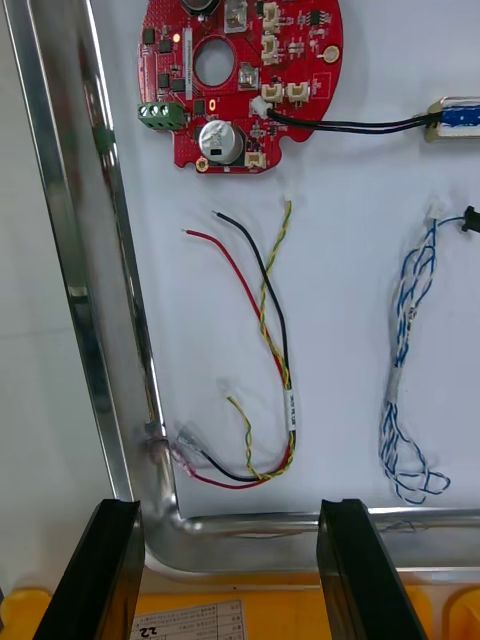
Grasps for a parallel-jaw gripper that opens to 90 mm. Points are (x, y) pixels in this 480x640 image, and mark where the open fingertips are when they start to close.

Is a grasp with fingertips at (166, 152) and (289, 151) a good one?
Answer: Yes

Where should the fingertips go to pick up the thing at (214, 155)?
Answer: [[207, 185], [243, 101]]

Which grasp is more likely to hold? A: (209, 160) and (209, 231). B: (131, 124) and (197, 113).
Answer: B

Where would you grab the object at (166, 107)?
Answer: [[161, 79], [165, 155]]

